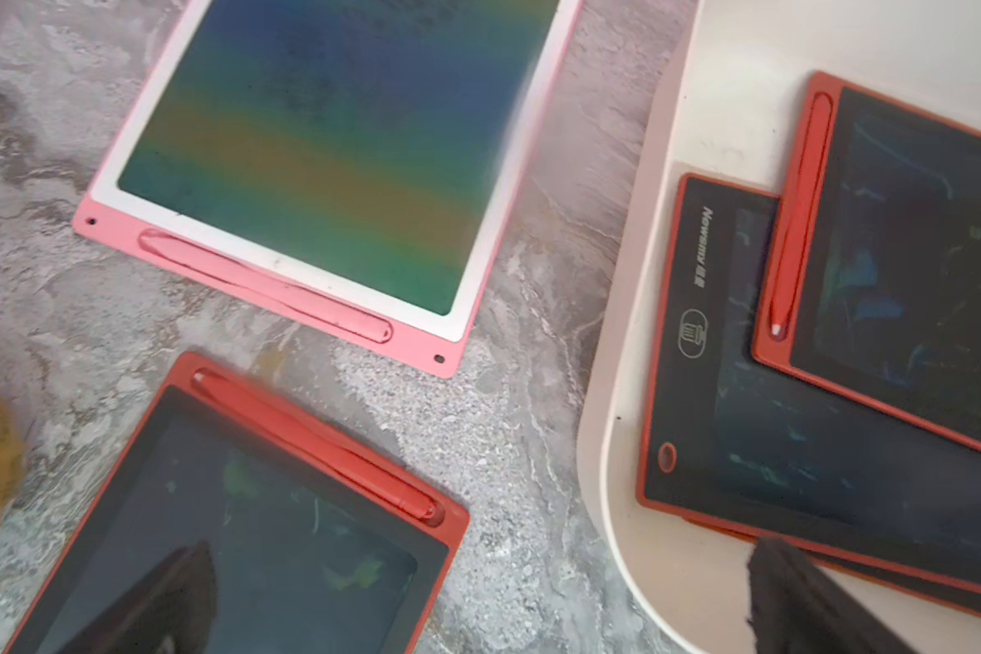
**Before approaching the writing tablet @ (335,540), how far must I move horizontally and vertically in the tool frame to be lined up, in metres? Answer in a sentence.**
Move the gripper 0.061m left and 0.118m down.

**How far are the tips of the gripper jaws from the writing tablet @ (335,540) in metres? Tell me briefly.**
roughly 0.164m

